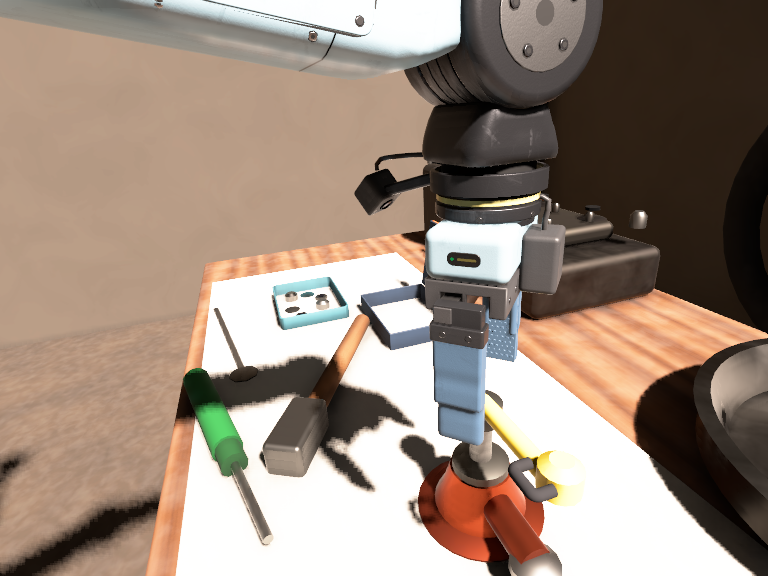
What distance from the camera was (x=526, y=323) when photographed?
0.770m

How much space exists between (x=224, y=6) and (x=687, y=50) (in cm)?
274.9

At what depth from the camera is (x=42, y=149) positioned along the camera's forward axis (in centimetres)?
231.3

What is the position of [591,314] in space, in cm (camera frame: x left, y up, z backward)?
(-37.7, -4.8, -78.5)

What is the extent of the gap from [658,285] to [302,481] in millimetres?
2691

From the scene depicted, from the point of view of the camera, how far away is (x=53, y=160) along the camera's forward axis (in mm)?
2344

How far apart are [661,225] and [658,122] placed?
0.562 metres

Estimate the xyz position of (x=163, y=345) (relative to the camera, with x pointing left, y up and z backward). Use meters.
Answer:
(1.271, -0.331, -2.489)

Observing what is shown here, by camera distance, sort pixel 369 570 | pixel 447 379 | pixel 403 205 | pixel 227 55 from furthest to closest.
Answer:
pixel 403 205, pixel 369 570, pixel 447 379, pixel 227 55

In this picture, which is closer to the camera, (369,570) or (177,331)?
(369,570)

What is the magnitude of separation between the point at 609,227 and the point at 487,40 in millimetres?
758

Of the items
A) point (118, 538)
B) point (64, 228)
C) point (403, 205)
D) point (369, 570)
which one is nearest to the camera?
point (369, 570)

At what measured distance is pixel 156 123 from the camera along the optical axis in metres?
2.433

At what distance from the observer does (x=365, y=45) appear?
0.593 feet

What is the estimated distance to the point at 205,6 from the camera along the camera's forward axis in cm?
15.5

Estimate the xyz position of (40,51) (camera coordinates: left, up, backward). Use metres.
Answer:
(1.730, 1.191, -2.175)

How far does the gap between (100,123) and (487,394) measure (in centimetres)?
274.8

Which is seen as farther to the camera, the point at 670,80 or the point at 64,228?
the point at 64,228

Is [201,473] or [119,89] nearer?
[201,473]

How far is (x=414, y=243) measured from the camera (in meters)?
1.271

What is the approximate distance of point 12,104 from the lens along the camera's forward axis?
87.05 inches

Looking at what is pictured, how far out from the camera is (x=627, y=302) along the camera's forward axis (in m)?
0.821

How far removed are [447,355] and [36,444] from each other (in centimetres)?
218.5
